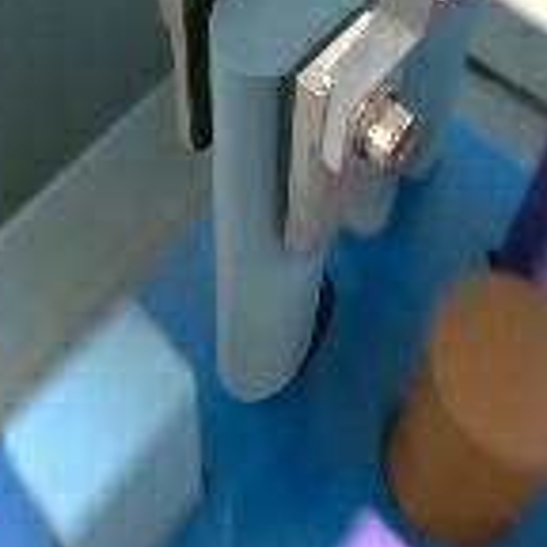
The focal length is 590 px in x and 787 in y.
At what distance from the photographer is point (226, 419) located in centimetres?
19.1

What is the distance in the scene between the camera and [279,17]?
123mm

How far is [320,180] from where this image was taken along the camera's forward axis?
0.12 meters

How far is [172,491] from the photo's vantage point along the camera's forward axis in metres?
0.16

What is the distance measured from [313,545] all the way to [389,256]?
0.289 ft

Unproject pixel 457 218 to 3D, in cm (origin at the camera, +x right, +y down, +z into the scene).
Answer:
(7.1, -1.6, 23.5)

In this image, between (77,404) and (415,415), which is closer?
(77,404)

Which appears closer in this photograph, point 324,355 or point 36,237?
point 324,355

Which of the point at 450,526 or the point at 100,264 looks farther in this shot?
the point at 100,264

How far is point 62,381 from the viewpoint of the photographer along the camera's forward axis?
0.449ft

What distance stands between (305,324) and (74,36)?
0.580 ft

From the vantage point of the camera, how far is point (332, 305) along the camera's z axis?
8.40 inches

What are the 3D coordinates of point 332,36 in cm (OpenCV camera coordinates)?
(1.2, -3.6, 12.1)

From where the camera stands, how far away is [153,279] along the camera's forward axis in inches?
8.41

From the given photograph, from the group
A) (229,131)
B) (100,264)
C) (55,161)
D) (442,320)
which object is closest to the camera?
(229,131)

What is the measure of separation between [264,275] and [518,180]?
0.14 metres

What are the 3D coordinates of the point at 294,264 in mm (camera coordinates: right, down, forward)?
(5, -2, 155)

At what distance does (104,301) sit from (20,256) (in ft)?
0.15

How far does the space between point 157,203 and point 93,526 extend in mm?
180

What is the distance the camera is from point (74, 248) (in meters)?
0.28

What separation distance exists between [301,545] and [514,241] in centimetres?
10.8

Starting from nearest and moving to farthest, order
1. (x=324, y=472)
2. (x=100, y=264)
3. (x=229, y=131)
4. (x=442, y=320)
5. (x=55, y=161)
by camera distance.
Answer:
(x=229, y=131)
(x=442, y=320)
(x=324, y=472)
(x=100, y=264)
(x=55, y=161)

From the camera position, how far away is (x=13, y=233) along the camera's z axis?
0.918 feet
